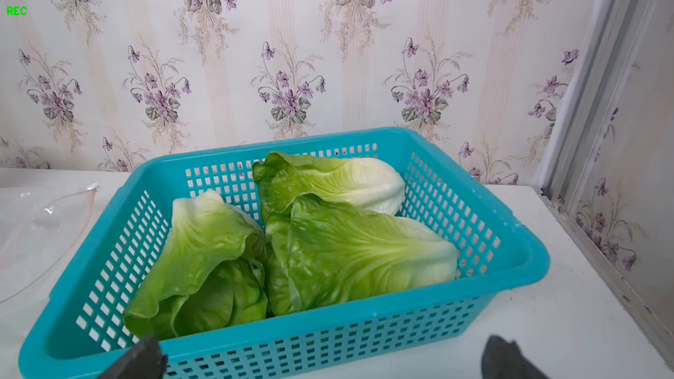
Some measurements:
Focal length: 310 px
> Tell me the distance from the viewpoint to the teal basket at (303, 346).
Roughly 23.5cm.
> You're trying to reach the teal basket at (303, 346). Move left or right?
Left.
